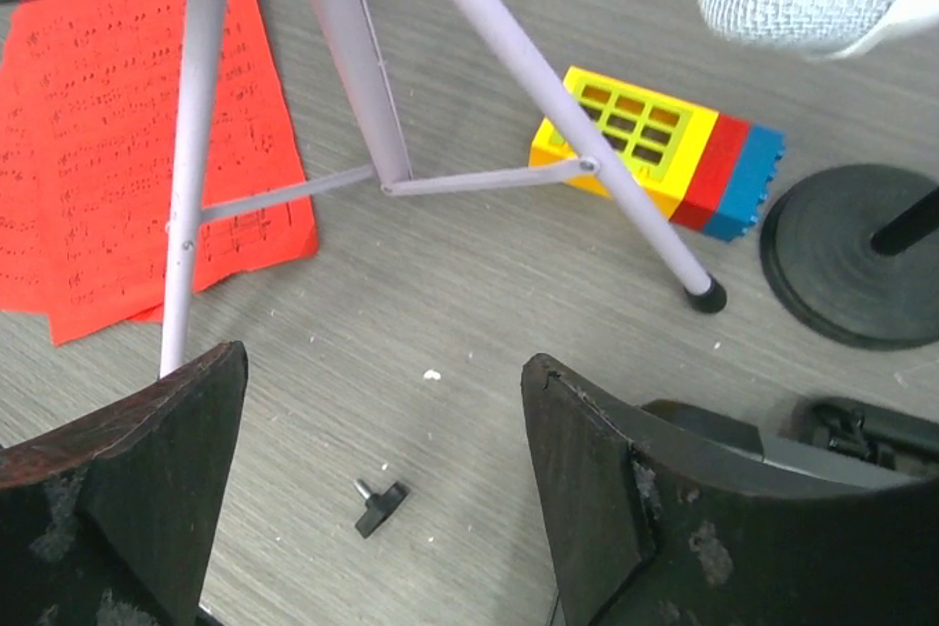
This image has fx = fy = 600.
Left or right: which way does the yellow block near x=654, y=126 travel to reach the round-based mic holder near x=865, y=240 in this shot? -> Right.
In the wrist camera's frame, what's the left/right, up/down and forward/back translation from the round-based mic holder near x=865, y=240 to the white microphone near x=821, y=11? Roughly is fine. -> Left by 7 inches, then up by 1 inch, then back by 8 inches.
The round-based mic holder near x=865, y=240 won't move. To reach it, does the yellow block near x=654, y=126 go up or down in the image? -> Down.
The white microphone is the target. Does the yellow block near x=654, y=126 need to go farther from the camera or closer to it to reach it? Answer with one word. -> Closer.
